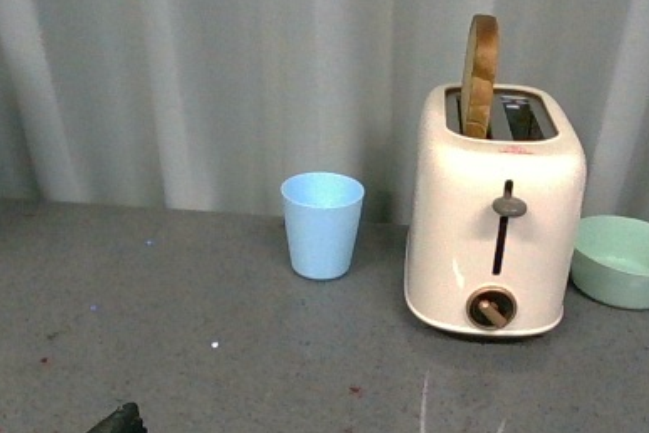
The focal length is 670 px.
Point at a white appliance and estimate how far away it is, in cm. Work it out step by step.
Location: (498, 198)
Edge pixels: (415, 202), (578, 219)
Apparent span = √((578 − 415)² + (219 − 202)²) = 164 px
True span ≈ 12.5 cm
Distance = focal length × true span ÷ apparent span = 670 × 12.5 ÷ 164 = 51.1 cm
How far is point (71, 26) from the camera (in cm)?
68.3
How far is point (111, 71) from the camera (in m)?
0.727
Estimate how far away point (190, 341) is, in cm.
55.8
